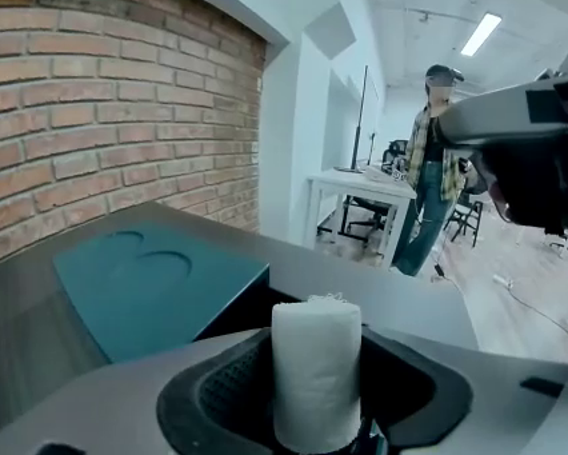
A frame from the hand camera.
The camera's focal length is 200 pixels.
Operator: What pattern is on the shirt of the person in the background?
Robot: The shirt has a plaid pattern.
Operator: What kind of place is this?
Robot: An indoor office or lab-like room
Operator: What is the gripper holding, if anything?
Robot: It is holding a white, cylindrical roll that looks like gauze or bandage.
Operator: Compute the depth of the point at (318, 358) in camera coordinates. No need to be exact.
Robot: Roughly 73 millimeters.
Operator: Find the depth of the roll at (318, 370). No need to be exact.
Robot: The depth is 72 millimeters.
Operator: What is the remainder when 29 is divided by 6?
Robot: The remainder is 5, since 6 times 4 is 24.
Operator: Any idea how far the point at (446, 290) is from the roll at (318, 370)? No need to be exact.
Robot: That's roughly 312 millimeters.
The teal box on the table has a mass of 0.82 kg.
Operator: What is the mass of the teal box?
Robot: 0.82 kg
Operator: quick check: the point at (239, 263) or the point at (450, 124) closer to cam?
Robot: the point at (450, 124)
